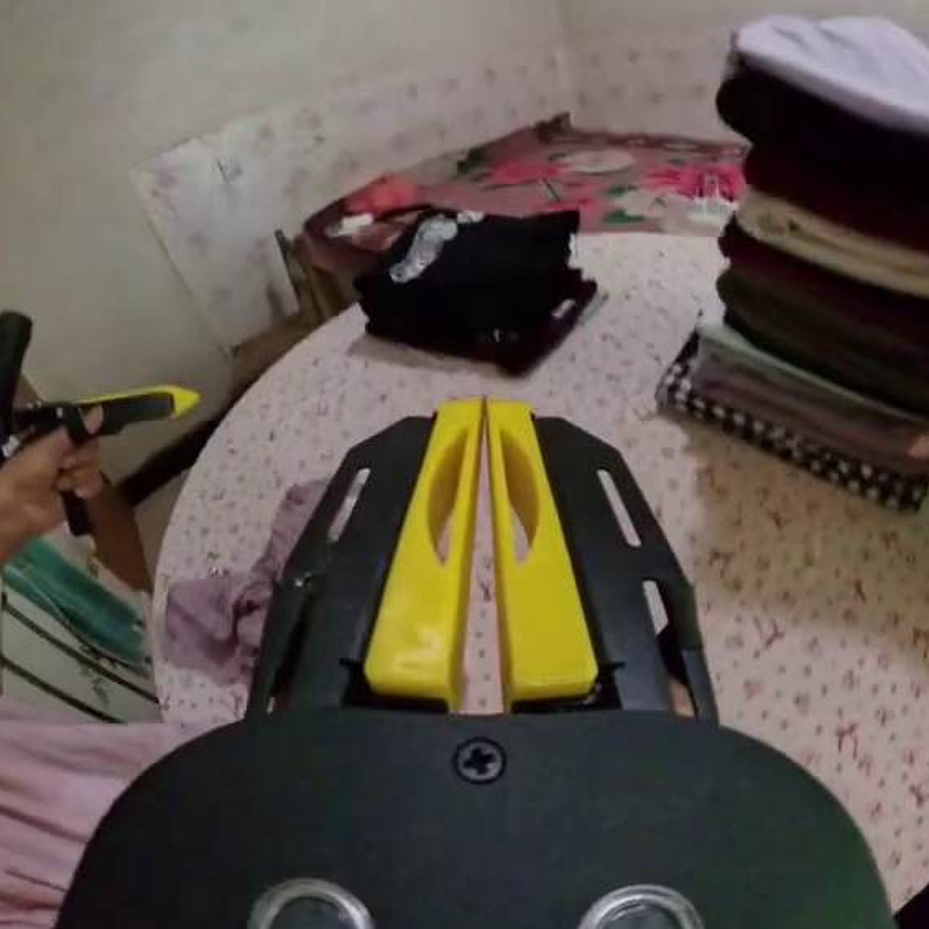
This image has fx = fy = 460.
real length of the black garment seen at (484, 288):
41.9 centimeters.
